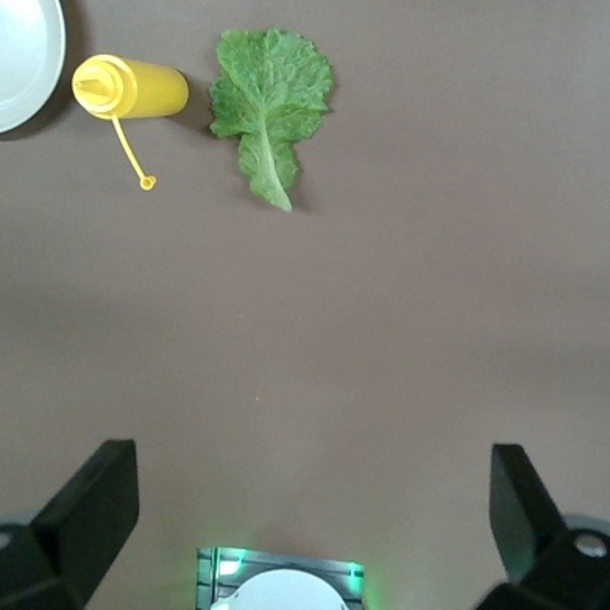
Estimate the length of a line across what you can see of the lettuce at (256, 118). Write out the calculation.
Real size ≈ 13.6 cm
Edge pixels: (238, 168), (289, 34)
Apparent size = √((289 − 238)² + (168 − 34)²) = 143 px
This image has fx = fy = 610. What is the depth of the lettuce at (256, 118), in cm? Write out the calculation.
Distance = focal length × real size ÷ apparent size = 610 × 13.6 ÷ 143 = 58.0 cm
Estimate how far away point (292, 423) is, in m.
0.666
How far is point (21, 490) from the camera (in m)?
0.699
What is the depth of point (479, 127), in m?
0.587
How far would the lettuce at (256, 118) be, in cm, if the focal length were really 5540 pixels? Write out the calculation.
Distance = focal length × real size ÷ apparent size = 5540 × 13.6 ÷ 143 = 526.9 cm
